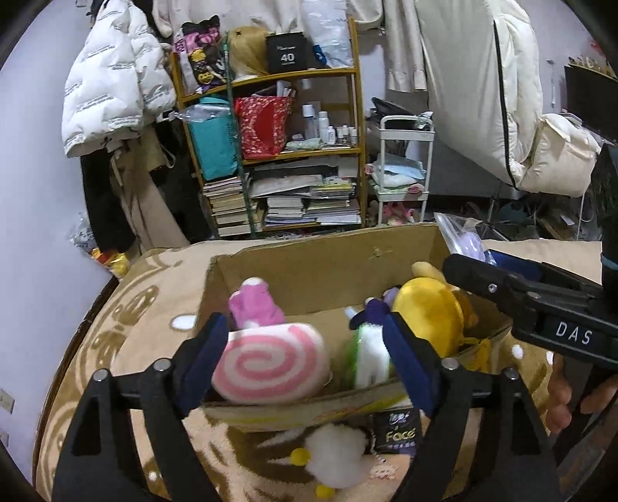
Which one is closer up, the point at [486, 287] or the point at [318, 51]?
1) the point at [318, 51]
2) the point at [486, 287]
2
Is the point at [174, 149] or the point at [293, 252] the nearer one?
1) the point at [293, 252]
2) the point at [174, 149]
1
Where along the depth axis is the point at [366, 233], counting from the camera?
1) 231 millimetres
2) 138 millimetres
1
